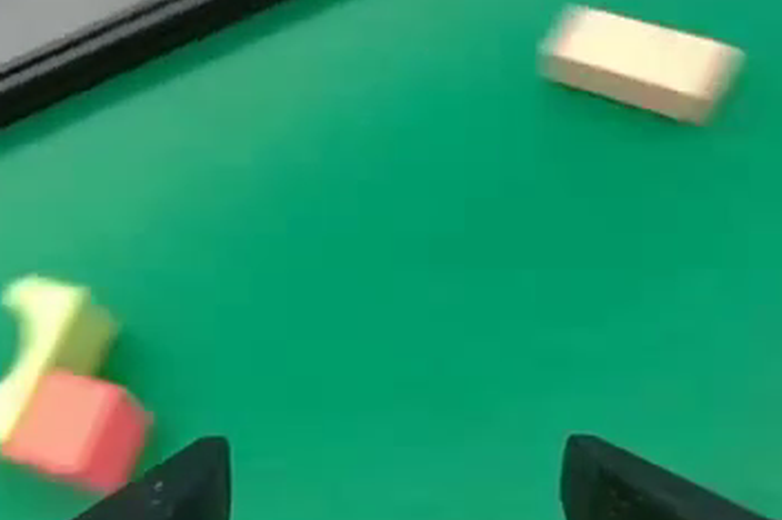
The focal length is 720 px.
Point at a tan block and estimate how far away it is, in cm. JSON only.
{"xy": [640, 61], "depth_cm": 27.1}
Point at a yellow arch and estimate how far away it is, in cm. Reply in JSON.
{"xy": [34, 361], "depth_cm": 25.0}
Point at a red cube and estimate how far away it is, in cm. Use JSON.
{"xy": [74, 430], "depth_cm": 23.7}
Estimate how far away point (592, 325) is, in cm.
24.2
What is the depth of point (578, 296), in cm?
24.8
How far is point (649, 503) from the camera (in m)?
0.082
